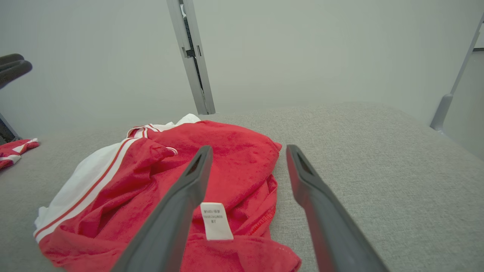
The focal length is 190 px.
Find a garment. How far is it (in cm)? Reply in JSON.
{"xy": [120, 182], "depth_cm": 22.2}
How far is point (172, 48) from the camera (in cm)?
64.7
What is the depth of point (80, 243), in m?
0.170
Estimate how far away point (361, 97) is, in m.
0.702
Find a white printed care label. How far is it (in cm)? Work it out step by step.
Location: (217, 231)
Edges: (213, 202), (220, 239)
Apparent size = sqrt((220 - 213)^2 + (239 - 202)^2) = 38 px
True size: about 3.2 cm
Depth = focal length * true size / apparent size = 190 * 3.2 / 38 = 16.0 cm
